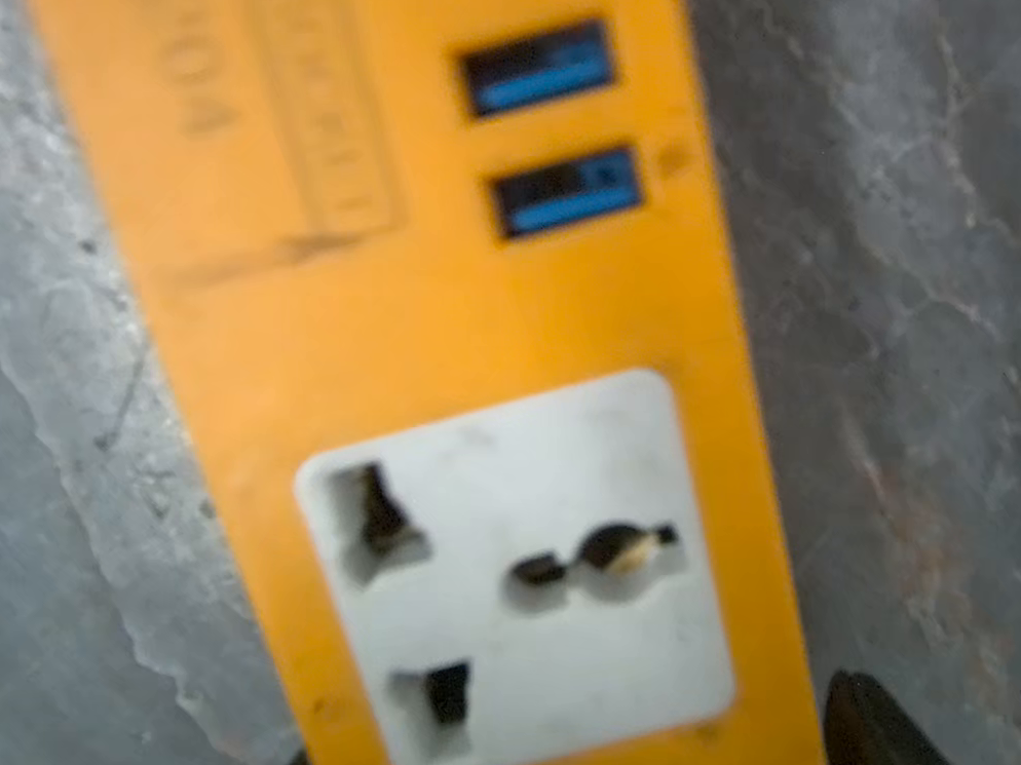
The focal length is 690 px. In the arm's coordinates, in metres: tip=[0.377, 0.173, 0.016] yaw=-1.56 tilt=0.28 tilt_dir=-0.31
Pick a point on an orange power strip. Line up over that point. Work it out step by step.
Orange power strip: at (417, 260)
Where the gripper would land: (605, 708)
Offset right in the image ≈ -0.017 m
Offset up in the image ≈ 0.060 m
Image right, in the arm's axes = (cos(yaw), sin(yaw)) = (cos(-1.56), sin(-1.56)) = (0.011, -1.000)
Image up, in the arm's axes = (-sin(yaw), cos(yaw)) = (1.000, 0.011)
Move = offset right × image right + offset up × image up = -0.017 × (0.011, -1.000) + 0.060 × (1.000, 0.011) = (0.060, 0.018) m
Goal = tip + move = (0.377, 0.173) + (0.060, 0.018) = (0.437, 0.191) m
Distance to move = √(0.060² + 0.018²) = 0.063 m
Lined up before moving (within 0.02 m)? 0.063 ≥ 0.02, so no
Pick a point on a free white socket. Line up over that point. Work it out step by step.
Free white socket: at (513, 578)
Where the gripper would land: (605, 708)
Offset right in the image ≈ -0.011 m
Offset up in the image ≈ 0.032 m
Image right, in the arm's axes = (cos(yaw), sin(yaw)) = (cos(-1.56), sin(-1.56)) = (0.011, -1.000)
Image up, in the arm's axes = (-sin(yaw), cos(yaw)) = (1.000, 0.011)
Move = offset right × image right + offset up × image up = -0.011 × (0.011, -1.000) + 0.032 × (1.000, 0.011) = (0.032, 0.011) m
Goal = tip + move = (0.377, 0.173) + (0.032, 0.011) = (0.409, 0.184) m
Distance to move = √(0.032² + 0.011²) = 0.034 m
Lined up before moving (within 0.02 m)? 0.034 ≥ 0.02, so no
